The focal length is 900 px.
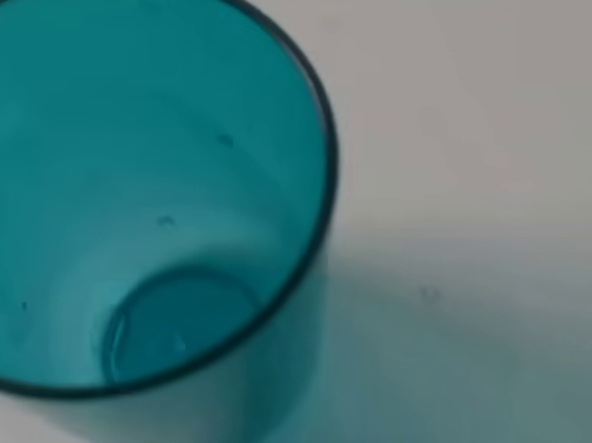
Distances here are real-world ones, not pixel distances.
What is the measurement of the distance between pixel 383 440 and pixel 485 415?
2.5 centimetres

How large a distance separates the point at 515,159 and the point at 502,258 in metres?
0.027

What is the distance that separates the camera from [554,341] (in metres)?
0.222

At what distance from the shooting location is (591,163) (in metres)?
0.236

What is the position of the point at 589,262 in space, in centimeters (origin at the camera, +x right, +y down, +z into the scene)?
(7.2, 1.0, 22.8)

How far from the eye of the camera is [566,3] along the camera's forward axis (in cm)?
25.3

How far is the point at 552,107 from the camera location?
0.792ft

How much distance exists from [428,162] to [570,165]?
1.39 inches

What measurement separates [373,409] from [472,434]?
0.023m

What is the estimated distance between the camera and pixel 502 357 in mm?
220

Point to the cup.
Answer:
(92, 184)

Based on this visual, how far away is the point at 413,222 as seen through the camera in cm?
23.2

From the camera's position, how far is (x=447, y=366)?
0.220 m

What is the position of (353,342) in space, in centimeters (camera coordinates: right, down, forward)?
(1.4, 3.0, 22.3)

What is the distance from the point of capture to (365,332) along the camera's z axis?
224mm
